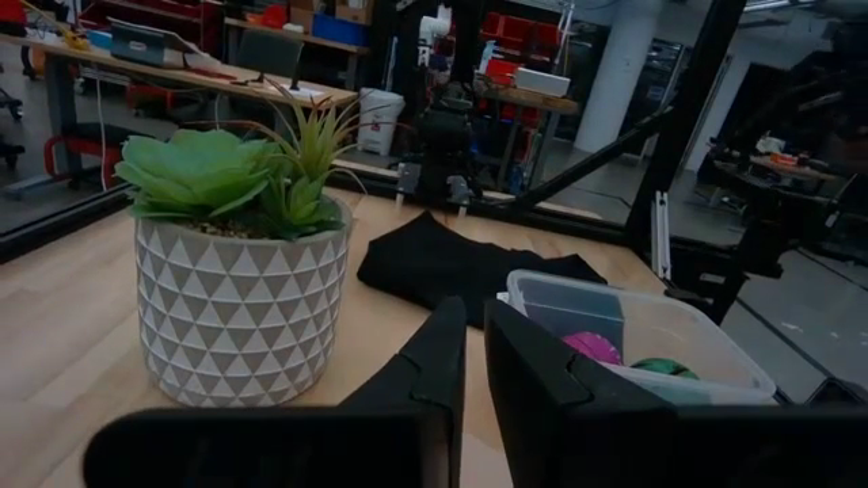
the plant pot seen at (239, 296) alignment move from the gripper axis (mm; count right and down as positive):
-123, 55
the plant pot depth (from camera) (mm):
249
